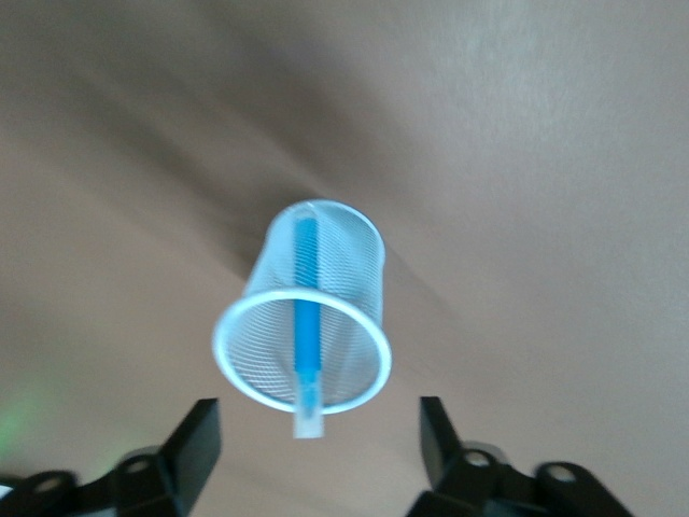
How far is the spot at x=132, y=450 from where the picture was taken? 44.2 cm, roughly.
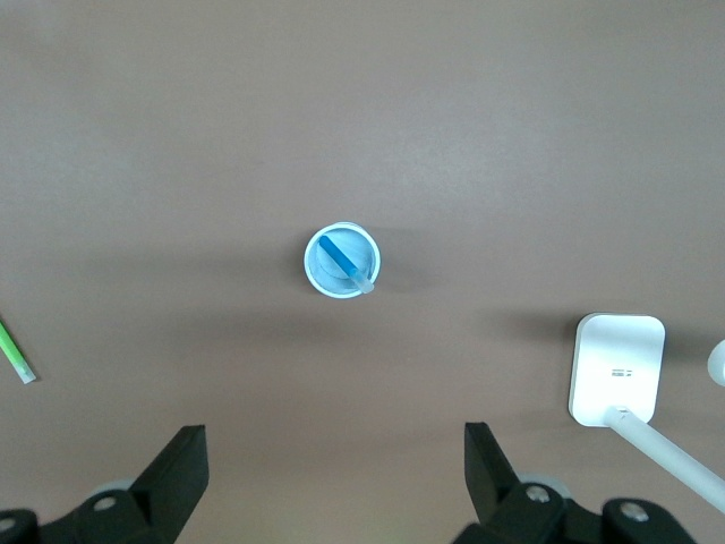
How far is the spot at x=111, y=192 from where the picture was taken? 60.5 cm, roughly.
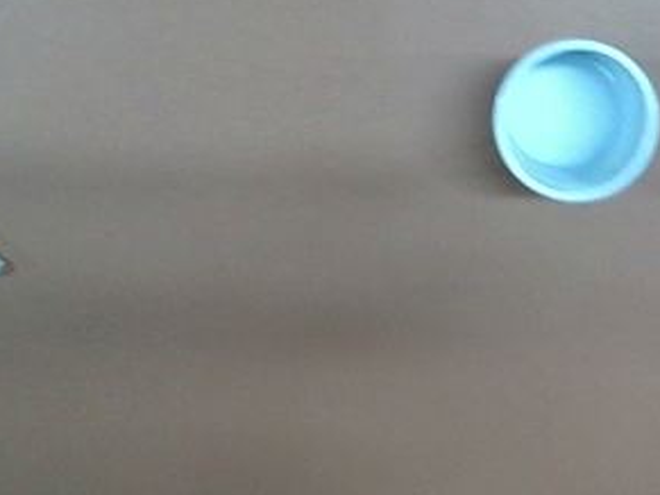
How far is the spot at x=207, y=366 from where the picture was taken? 65.0 cm, roughly.
